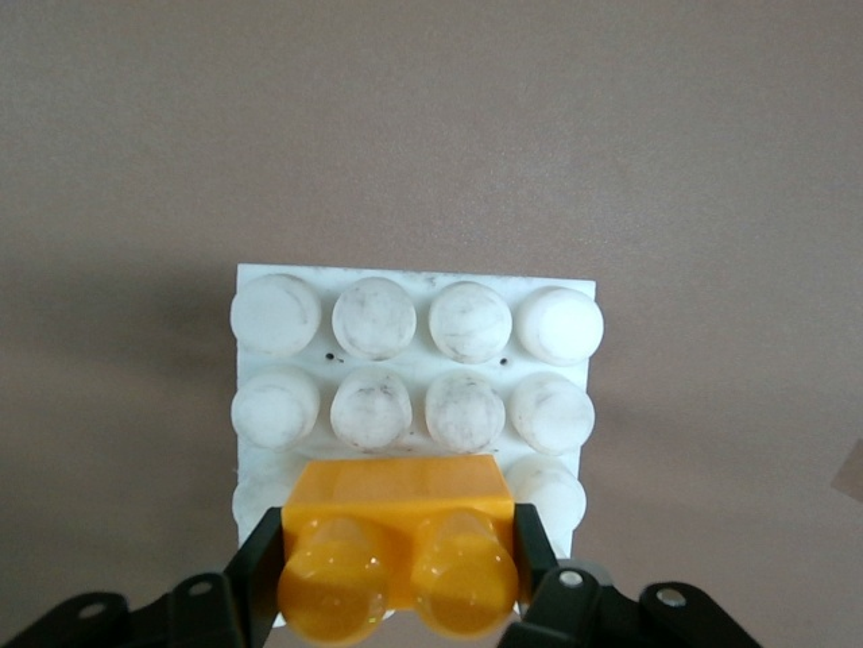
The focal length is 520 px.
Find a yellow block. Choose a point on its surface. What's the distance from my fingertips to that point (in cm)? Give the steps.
Where the fingertips would meet: at (402, 527), depth ≈ 16.4 cm
Yellow block: at (384, 533), depth ≈ 13.8 cm
Ahead = object depth - fingertip depth = 13.8 - 16.4 = -2.6 cm
Right of the fingertips ≈ -0.3 cm
Down from the fingertips ≈ -0.8 cm
Straight-line distance = sqrt(ahead^2 + right^2 + down^2) = sqrt((-2.6)^2 + (-0.3)^2 + (-0.8)^2) = 2.7 cm
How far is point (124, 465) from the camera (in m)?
0.191
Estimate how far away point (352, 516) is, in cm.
13.8
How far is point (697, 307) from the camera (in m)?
0.203
